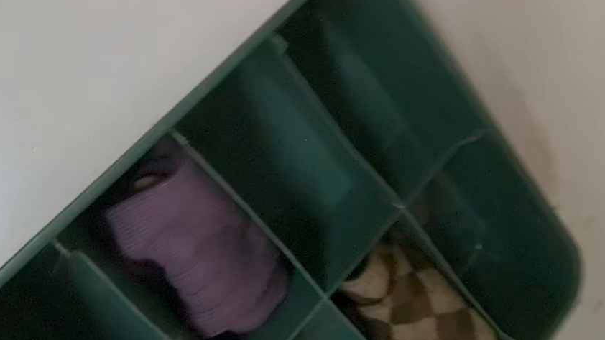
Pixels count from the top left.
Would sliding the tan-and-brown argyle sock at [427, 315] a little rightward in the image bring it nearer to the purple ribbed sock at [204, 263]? No
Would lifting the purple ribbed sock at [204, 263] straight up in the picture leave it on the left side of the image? Yes
